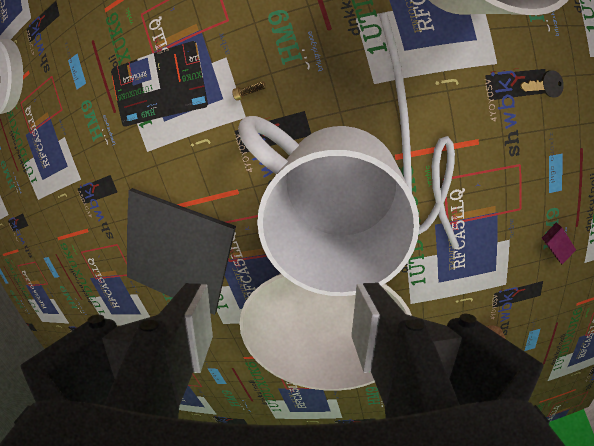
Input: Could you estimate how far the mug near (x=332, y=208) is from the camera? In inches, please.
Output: 9.6
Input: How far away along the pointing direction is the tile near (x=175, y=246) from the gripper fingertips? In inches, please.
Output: 7.2
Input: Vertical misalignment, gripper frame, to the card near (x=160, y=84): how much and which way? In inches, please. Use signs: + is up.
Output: +4.1
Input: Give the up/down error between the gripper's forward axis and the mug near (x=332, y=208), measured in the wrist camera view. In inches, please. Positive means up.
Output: +0.2
